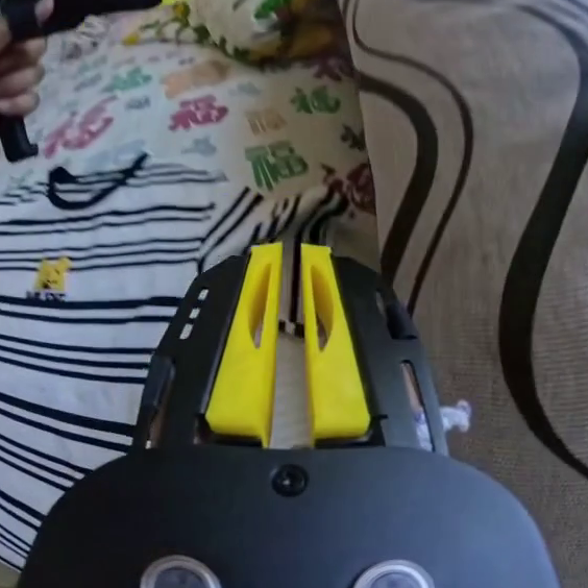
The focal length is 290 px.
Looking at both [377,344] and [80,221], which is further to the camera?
[80,221]

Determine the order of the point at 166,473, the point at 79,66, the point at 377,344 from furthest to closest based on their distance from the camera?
the point at 79,66
the point at 377,344
the point at 166,473

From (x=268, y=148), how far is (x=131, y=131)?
11.32 inches

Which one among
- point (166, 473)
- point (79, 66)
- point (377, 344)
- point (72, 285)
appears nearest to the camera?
point (166, 473)

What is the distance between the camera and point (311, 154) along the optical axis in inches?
17.09

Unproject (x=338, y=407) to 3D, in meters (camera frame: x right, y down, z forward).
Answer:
(0.010, 0.027, 0.067)

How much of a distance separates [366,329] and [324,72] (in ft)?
2.29

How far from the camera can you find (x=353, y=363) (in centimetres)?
7.5

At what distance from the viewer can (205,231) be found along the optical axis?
366mm

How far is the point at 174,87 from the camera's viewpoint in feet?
1.76

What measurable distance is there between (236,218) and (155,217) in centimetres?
11.6

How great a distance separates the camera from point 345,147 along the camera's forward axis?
444 mm

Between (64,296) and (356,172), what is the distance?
18.14 inches

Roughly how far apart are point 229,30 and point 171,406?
2.654 ft

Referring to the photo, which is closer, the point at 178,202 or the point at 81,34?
the point at 178,202

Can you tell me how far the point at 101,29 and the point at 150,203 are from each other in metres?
1.23

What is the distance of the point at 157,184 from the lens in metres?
0.40

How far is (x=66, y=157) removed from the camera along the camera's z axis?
441mm

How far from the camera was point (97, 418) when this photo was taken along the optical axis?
0.27m

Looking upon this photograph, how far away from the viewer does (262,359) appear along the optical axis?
0.08 meters

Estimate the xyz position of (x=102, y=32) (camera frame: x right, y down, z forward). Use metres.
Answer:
(-0.841, -1.085, 0.766)

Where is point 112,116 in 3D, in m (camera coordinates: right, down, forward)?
(-0.407, -0.378, 0.495)
